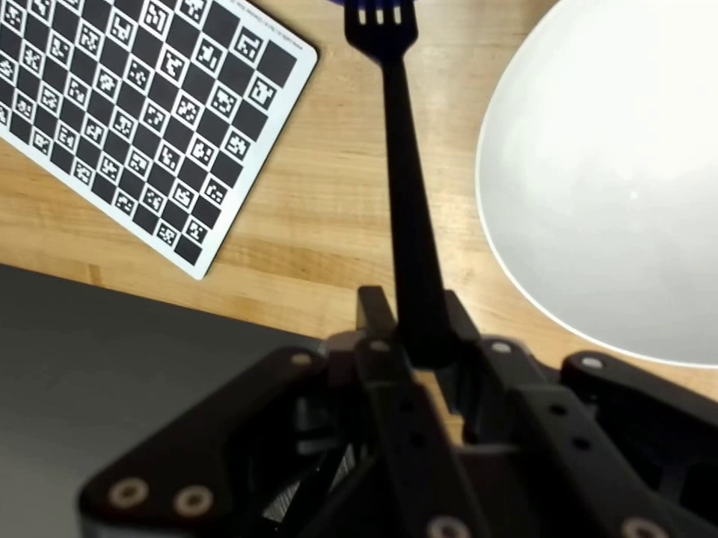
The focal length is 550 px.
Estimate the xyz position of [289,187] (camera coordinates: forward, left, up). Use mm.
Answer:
(358, 46, 53)

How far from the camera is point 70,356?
0.534 metres

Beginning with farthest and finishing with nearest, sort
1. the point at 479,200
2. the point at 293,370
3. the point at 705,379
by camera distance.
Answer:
the point at 705,379 → the point at 479,200 → the point at 293,370

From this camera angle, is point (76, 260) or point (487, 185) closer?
point (487, 185)

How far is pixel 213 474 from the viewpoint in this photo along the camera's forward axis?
87mm

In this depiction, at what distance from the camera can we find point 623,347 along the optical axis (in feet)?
0.821

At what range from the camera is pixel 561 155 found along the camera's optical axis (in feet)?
0.863

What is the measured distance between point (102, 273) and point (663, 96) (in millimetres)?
419

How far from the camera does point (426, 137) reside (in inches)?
12.41

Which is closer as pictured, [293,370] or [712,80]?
[293,370]

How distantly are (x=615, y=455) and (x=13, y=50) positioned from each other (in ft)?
1.456

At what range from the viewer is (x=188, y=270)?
0.418 m

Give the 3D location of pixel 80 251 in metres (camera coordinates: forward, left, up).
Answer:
(0.455, 0.240, 0.015)

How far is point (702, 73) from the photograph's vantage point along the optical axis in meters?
0.246

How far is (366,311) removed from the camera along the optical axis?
0.506 ft

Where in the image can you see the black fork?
[408, 172]

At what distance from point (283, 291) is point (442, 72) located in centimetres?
18.9

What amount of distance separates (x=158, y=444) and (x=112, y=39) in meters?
0.334
